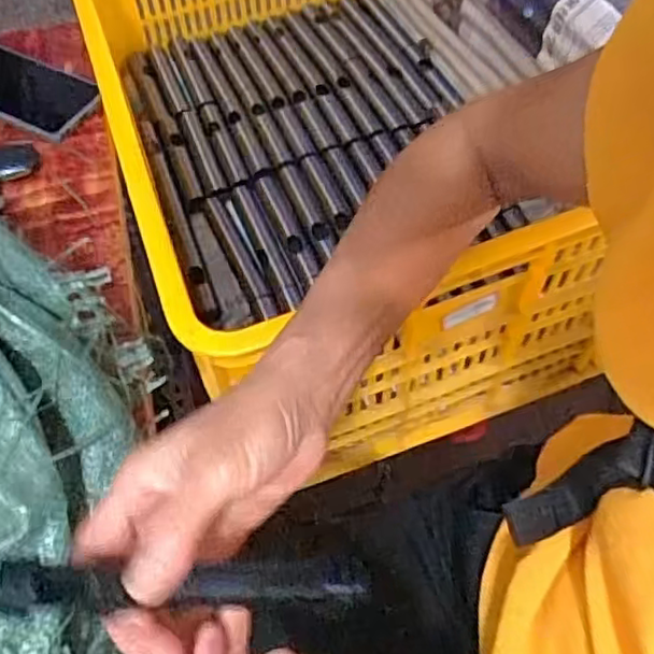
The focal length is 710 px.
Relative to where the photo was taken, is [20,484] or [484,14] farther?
[484,14]

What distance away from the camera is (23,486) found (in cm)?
35.8

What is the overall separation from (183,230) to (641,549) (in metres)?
0.539

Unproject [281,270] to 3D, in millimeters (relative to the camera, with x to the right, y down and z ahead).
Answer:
(-45, -56, 691)

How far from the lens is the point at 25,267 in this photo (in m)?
0.420

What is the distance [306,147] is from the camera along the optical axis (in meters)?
0.766

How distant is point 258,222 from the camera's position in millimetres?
722

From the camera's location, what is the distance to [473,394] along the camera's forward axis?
683 millimetres

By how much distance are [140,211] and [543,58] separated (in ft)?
1.283

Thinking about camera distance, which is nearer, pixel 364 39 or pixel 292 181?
pixel 292 181

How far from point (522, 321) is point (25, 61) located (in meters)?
0.527

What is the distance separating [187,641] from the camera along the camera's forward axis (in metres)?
0.300

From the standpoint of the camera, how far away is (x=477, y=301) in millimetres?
534

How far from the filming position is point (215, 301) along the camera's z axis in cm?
69.5

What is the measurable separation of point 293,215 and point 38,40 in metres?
0.314

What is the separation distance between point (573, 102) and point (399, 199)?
102 mm

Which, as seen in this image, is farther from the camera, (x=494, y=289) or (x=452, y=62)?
(x=452, y=62)

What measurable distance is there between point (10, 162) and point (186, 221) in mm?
198

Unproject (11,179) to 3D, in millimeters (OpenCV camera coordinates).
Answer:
(-269, -126, 576)

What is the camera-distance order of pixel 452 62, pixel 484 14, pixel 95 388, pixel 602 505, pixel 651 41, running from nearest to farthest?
pixel 651 41
pixel 602 505
pixel 95 388
pixel 484 14
pixel 452 62

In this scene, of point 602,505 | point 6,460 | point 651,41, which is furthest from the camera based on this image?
point 6,460

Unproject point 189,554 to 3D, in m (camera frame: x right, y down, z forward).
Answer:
(-0.052, 0.084, 0.272)

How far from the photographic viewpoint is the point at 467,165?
38.9cm
